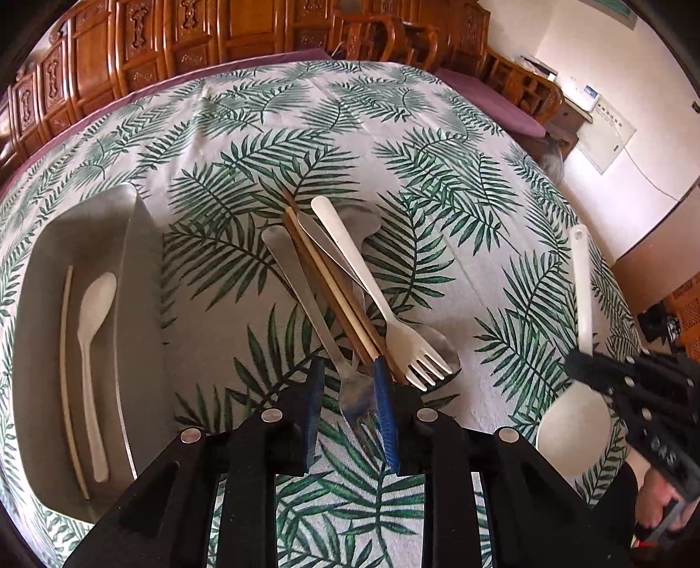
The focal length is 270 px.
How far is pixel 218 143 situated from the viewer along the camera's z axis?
0.780 ft

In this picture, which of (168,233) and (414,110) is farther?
(414,110)

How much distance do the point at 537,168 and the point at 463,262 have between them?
303 millimetres

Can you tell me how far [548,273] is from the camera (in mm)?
218

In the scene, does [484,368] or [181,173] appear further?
[181,173]

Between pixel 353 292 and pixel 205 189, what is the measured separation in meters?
0.160

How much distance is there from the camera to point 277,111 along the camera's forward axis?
0.281 m

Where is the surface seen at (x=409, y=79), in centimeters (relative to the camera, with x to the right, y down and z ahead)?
(12.0, -41.6, 42.2)

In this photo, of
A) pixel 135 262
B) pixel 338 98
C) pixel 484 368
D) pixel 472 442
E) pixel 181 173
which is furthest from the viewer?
pixel 338 98

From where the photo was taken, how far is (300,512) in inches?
4.16

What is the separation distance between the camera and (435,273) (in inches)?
7.59

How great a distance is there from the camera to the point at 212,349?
0.143 meters

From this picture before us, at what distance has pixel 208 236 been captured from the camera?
18.1cm

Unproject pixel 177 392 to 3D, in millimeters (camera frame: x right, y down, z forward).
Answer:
(-102, 63, 127)

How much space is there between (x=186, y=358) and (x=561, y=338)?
0.293 m

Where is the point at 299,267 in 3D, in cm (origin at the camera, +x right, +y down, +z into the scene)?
(-3.4, -1.1, 17.6)

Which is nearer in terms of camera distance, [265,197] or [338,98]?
[265,197]

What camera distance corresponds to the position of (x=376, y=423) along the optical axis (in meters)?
0.137

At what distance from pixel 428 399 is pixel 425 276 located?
87mm

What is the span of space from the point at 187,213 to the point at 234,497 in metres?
0.211

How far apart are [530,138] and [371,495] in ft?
3.959

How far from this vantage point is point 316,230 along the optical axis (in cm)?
18.2

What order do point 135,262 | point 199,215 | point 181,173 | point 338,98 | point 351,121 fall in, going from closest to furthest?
point 135,262 → point 199,215 → point 181,173 → point 351,121 → point 338,98
